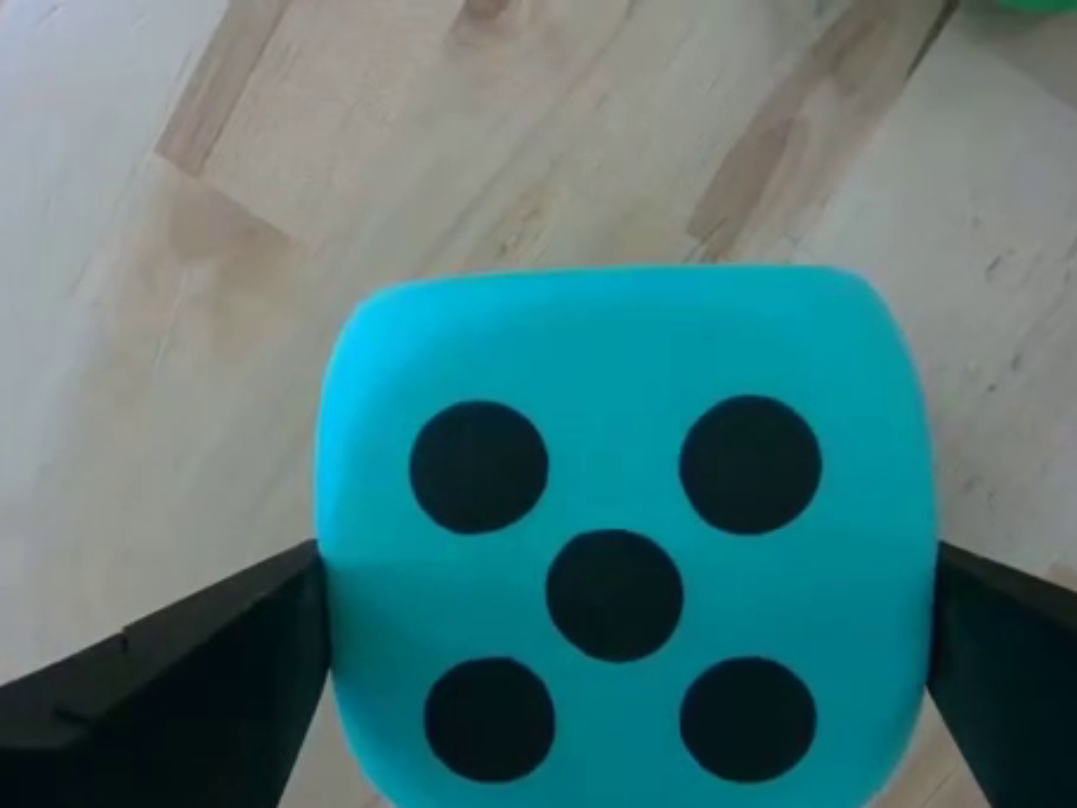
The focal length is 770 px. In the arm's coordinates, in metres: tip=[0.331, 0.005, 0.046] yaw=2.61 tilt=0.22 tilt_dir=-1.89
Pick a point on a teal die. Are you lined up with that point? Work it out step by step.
Teal die: at (629, 511)
Going straight down, the gripper lands at: (625, 565)
Error right in the image: about 0.000 m
Error up in the image: about 0.012 m
Image right, in the arm's axes = (cos(yaw), sin(yaw)) = (cos(2.61), sin(2.61)) = (-0.862, 0.507)
Image up, in the arm's axes = (-sin(yaw), cos(yaw)) = (-0.507, -0.862)
Move = error right * image right + error up * image up = 0.000 * (-0.862, 0.507) + 0.012 * (-0.507, -0.862) = (-0.006, -0.010) m
New position = tip + move = (0.331, 0.005) + (-0.006, -0.010) = (0.325, -0.005) m
Distance to move = sqrt((-0.006)^2 + (-0.010)^2) = 0.012 m
Lined up (within 0.02 m)? 0.012 < 0.02, so yes
